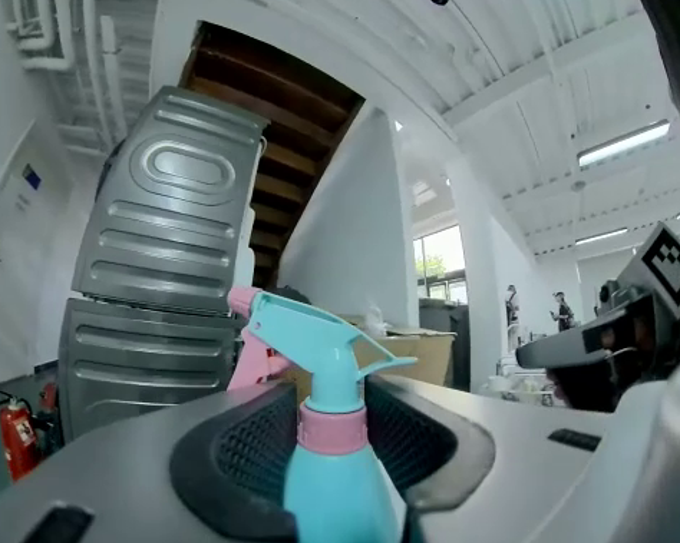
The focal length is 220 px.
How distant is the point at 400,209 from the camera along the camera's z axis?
119.5 centimetres

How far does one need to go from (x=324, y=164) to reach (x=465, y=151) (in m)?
1.361

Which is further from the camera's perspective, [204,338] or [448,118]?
[448,118]

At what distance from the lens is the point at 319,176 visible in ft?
5.782

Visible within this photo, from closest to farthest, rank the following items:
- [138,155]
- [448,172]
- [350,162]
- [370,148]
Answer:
1. [138,155]
2. [370,148]
3. [350,162]
4. [448,172]

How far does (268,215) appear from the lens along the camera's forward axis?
6.207ft

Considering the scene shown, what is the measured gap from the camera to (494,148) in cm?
191.4

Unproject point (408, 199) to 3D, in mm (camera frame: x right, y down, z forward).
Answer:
(417, -437, 1264)

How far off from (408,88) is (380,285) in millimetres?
1476

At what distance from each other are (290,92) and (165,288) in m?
1.504

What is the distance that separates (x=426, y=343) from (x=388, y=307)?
1.576 feet

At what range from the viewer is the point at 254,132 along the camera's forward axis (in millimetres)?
749

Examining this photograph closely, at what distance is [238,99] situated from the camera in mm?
1149

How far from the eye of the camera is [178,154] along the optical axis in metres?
0.553

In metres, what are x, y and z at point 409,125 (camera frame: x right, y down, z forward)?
(0.564, -1.162, 1.508)

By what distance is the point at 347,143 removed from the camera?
5.681 feet

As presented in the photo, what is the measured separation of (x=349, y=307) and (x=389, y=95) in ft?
4.915

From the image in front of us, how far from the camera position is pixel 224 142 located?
0.663 metres

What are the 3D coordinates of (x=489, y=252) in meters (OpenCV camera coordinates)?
(1.169, -0.148, 1.517)

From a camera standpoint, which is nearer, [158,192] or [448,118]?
[158,192]

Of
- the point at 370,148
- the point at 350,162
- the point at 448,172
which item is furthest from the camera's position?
the point at 448,172

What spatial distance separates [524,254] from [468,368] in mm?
3981

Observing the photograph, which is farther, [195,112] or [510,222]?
[510,222]
